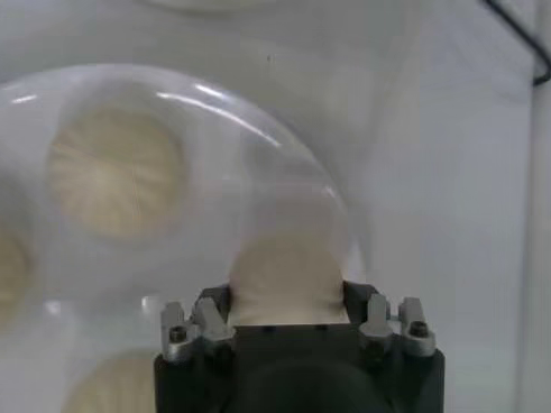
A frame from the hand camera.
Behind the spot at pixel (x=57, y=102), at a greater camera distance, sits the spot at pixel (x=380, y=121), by 6.9 centimetres.
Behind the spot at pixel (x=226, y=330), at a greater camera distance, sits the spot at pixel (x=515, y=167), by 16.9 centimetres.
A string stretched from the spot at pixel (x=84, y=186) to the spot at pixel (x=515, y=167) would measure 34.8 centimetres.
